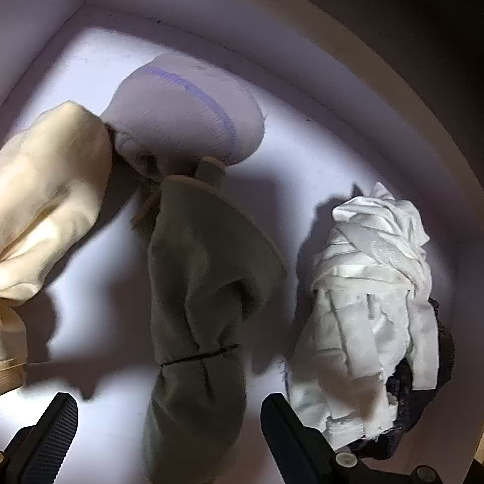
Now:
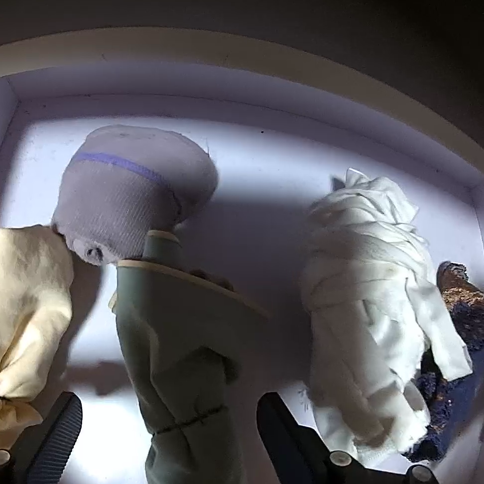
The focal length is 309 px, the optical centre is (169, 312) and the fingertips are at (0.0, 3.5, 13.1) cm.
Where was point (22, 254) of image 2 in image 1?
[80, 138]
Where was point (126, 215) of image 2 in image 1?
[189, 137]
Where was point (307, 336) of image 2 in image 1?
[304, 314]
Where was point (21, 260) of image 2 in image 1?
[77, 143]
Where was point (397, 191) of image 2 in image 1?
[417, 217]
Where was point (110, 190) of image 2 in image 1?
[178, 109]
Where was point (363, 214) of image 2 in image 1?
[386, 224]
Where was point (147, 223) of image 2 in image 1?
[205, 152]
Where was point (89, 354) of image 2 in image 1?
[87, 271]
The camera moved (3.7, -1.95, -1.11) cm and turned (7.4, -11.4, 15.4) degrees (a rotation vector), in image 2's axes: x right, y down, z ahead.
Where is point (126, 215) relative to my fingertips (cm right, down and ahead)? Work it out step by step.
Match in image 1: (189, 137)
Lens distortion: large, but it has little effect on this depth
Without the rotation = (189, 137) rotated by (-7.4, 11.4, -15.4) degrees = (208, 176)
Shift in x = 208 − 126 = 82 px
Pixels from centre = 208 − 169 = 39 px
Depth = (focal length × move right − pixels from centre × move ahead) / shift = (309 × 3.7 − 39 × (-1.11)) / 82 = (1143.3 − (-43.29)) / 82 = 1186.59 / 82 = 14.5 cm
Right of the camera ≈ -2.1 cm
Down from the camera ≈ -4.7 cm
Offset = (right, down, depth) − fingertips = (-2.1, -4.7, 14.5) − (0.0, 3.5, 13.1) = (-2.1, -8.2, 1.4) cm
Between the fingers? no
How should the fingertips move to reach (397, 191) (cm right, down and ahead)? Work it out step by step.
Match in image 1: (417, 217)
Lens distortion: too large to triangulate
Estimated depth ≈ 15.7 cm
Right of the camera ≈ 15.7 cm
Down from the camera ≈ -8.3 cm
Offset = (right, down, depth) − fingertips = (15.7, -8.3, 15.7) − (0.0, 3.5, 13.1) = (15.7, -11.8, 2.6) cm
Between the fingers? no
